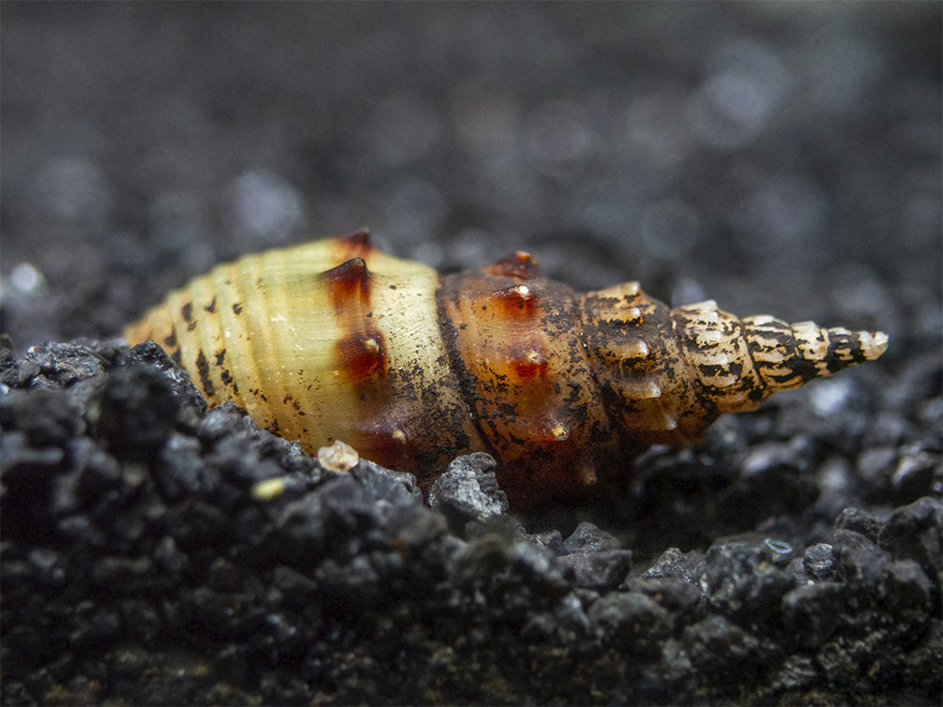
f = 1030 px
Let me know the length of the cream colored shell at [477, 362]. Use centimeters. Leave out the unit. 2.7
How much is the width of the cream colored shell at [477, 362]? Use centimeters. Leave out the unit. 0.9
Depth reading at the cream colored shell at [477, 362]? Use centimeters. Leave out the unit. 3.7
